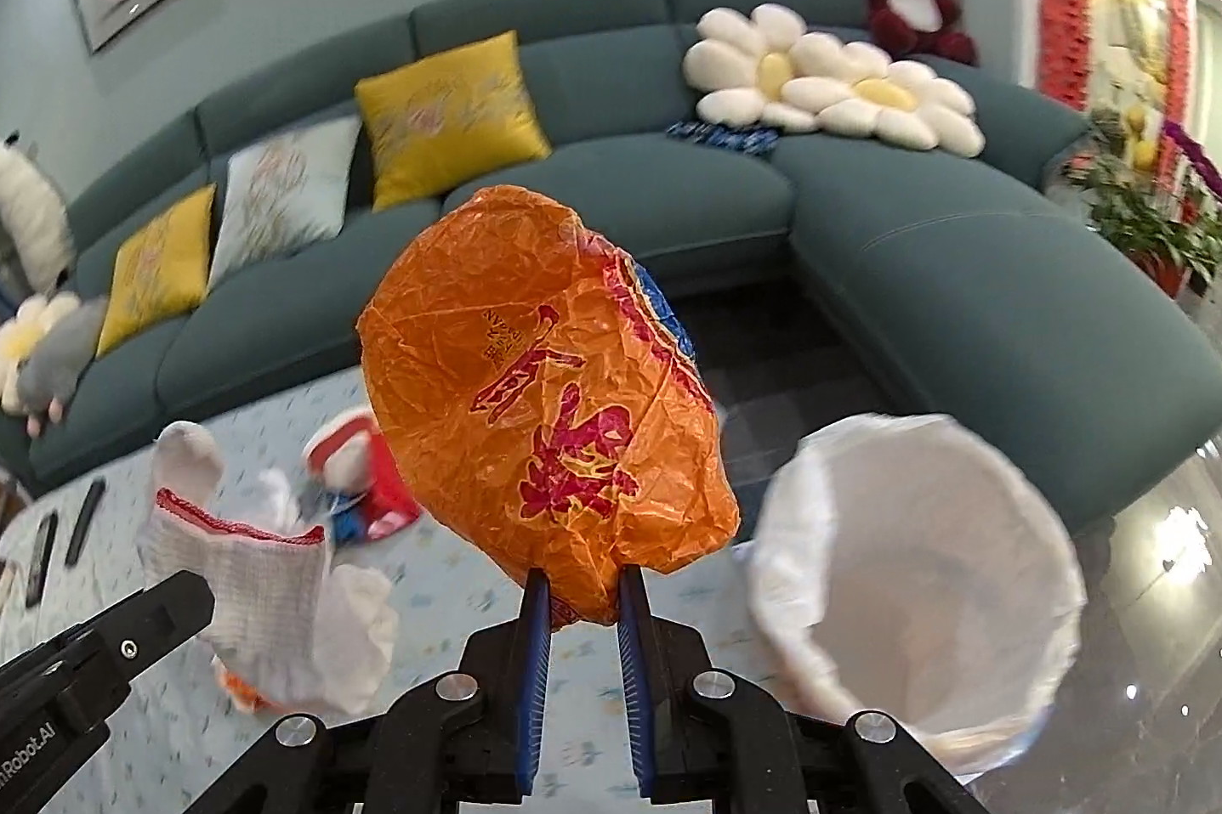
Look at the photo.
Input: From what you can see on screen, is the crumpled orange wrapper up or down from the white bag at (915, 566)?
a: down
b: up
Output: b
Input: Estimate the width of the crumpled orange wrapper: is it below 1.4 inches?
a: Yes
b: No
Output: b
Input: Using the crumpled orange wrapper as the anchor, say whether the white bag at (915, 566) is right or left of it in the image.
a: left
b: right
Output: b
Input: The white bag at (915, 566) is the goal; which way does the crumpled orange wrapper move relative to the camera: farther or closer?
a: farther
b: closer
Output: a
